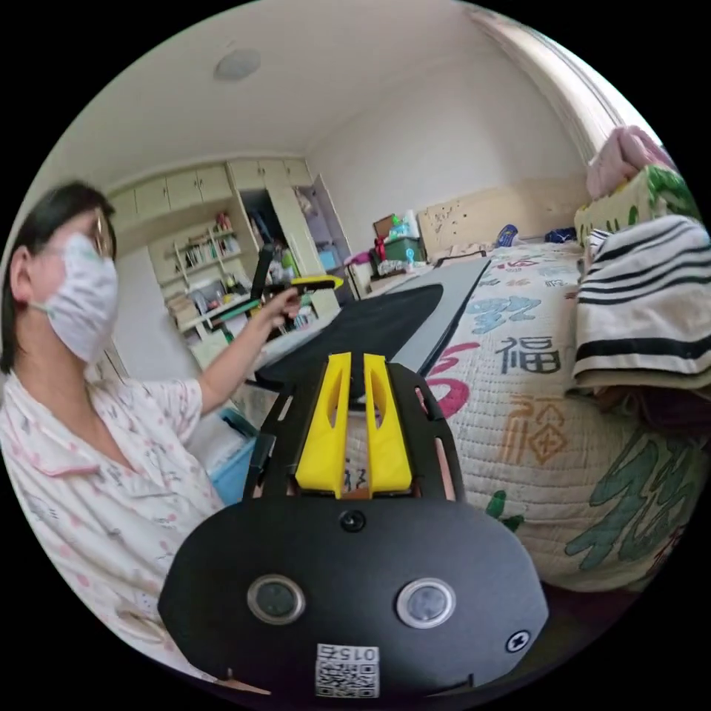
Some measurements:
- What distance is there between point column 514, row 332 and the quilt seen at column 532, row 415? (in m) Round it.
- 0.4 metres.
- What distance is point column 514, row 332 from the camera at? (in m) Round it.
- 0.6 metres.
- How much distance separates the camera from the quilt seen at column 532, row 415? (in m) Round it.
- 0.3 metres.
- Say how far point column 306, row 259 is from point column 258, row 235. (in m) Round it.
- 1.5 metres.
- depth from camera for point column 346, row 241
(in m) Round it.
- 5.7 metres.
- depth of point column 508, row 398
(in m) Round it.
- 0.4 metres.
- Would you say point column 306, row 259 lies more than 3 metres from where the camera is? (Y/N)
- Y.
